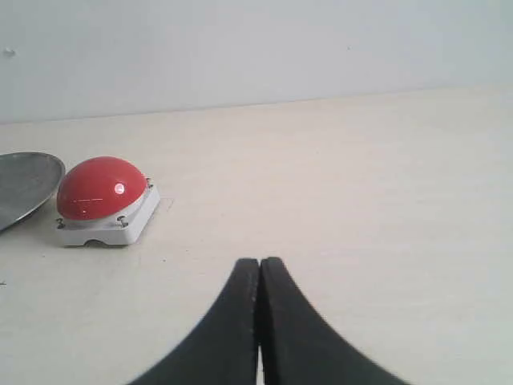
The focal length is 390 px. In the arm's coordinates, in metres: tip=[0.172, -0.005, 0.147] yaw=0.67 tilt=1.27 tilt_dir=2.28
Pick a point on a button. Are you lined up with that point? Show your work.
Button: at (103, 193)
Going straight down, the gripper lands: below the image
Offset right in the image ≈ -0.164 m
Offset up in the image ≈ 0.223 m
Image right, in the arm's axes = (cos(yaw), sin(yaw)) = (cos(0.67), sin(0.67)) = (0.784, 0.621)
Image up, in the arm's axes = (-sin(yaw), cos(yaw)) = (-0.621, 0.784)
Move = offset right · image right + offset up · image up = -0.164 · (0.784, 0.621) + 0.223 · (-0.621, 0.784) = (-0.267, 0.073) m
Goal = tip + move = (0.172, -0.005) + (-0.267, 0.073) = (-0.095, 0.068) m
Length of the move = √((-0.267)² + 0.073²) = 0.277 m
Lined up (within 0.02 m)? 0.277 ≥ 0.02, so no
